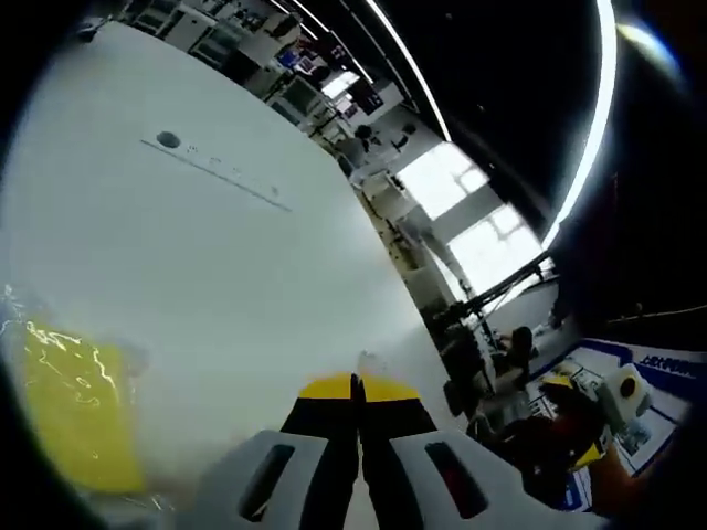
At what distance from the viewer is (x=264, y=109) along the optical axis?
0.621 meters

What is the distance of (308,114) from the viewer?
206.3 cm

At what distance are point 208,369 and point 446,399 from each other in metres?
0.542

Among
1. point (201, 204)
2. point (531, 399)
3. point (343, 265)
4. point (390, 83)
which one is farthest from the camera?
point (390, 83)

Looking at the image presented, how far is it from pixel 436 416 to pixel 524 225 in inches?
193.84

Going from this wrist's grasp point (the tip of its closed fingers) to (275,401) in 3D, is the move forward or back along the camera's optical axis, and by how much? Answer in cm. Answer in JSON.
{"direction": "forward", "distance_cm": 5.0}

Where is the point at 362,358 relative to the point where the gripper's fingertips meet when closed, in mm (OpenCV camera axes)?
(10, 85, 199)

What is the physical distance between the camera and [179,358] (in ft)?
0.413

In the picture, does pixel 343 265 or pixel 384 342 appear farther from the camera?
pixel 343 265

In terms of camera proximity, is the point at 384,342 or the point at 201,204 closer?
the point at 201,204

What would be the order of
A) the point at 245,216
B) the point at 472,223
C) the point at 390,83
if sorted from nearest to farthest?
1. the point at 245,216
2. the point at 472,223
3. the point at 390,83

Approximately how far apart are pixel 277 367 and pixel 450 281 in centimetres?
245.4

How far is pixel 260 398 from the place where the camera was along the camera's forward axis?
0.164 meters

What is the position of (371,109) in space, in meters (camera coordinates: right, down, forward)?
(0.217, -2.406, 3.053)

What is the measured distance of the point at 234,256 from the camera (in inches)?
9.21

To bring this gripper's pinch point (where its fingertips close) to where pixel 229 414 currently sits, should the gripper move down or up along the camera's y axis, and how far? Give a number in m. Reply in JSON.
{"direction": "down", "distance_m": 0.064}

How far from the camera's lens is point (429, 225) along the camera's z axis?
4711mm

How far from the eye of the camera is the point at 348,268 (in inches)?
18.05

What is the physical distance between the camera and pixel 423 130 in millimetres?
5271

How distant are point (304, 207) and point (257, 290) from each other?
0.261 meters

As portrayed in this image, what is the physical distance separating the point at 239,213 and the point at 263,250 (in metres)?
0.061

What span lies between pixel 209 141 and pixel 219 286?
0.881 ft

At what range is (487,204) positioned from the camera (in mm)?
4376

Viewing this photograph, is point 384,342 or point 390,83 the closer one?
point 384,342

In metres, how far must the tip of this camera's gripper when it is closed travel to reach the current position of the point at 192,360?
0.125

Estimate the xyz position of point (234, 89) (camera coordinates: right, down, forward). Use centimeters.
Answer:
(-38.6, -55.0, 50.3)

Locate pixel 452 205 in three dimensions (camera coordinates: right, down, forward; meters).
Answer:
(2.086, -1.305, 4.759)
